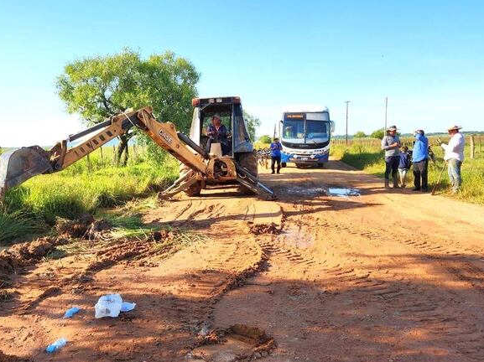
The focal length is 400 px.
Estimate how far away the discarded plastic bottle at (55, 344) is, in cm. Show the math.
Edge pixels: (46, 351), (66, 339)
Real span ≈ 18.8 cm
Span in pixels = √((66 - 46)² + (351 - 339)²) = 23 px
Distance = focal length · real span / span in pixels = 400 · 18.8 / 23 = 327.0 cm
